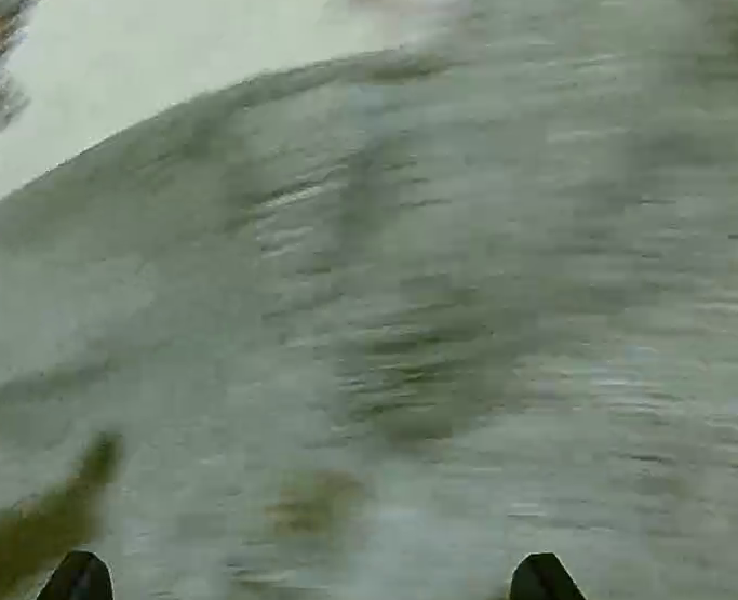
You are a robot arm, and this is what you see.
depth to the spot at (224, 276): 17.4 cm
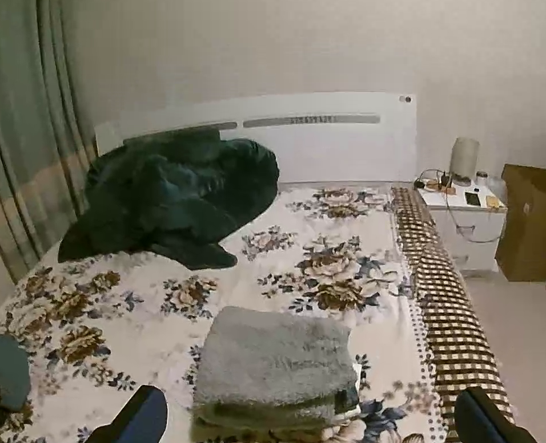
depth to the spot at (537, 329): 134.0 cm
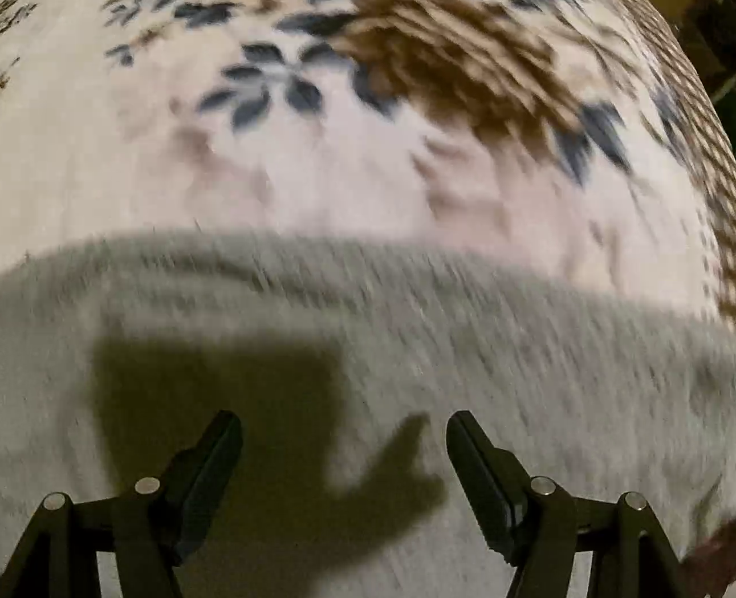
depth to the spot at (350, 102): 17.1 cm
